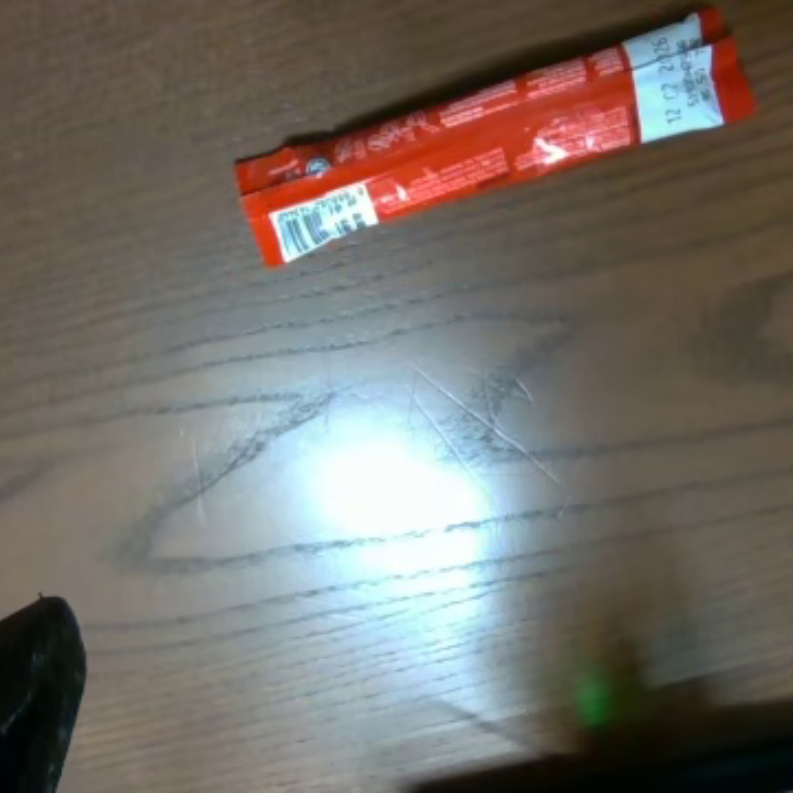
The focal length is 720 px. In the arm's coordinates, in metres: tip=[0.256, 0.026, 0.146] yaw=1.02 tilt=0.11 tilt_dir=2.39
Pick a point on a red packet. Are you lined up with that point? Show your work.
Red packet: pixel (653, 89)
Going straight down, the gripper lands at: (422, 348)
Offset right in the picture: about 0.068 m
Offset up in the picture: about 0.083 m
Picture right, in the arm's axes = (cos(yaw), sin(yaw)) = (cos(1.02), sin(1.02)) = (0.523, 0.852)
Picture up, in the arm's axes = (-sin(yaw), cos(yaw)) = (-0.852, 0.523)
Move = offset right * picture right + offset up * picture up = 0.068 * (0.523, 0.852) + 0.083 * (-0.852, 0.523) = (-0.035, 0.101) m
Target = tip + move = (0.256, 0.026) + (-0.035, 0.101) = (0.221, 0.127) m
Length of the move = sqrt((-0.035)^2 + 0.101^2) = 0.107 m
Lined up (within 0.02 m)? 0.107 >= 0.02, so no
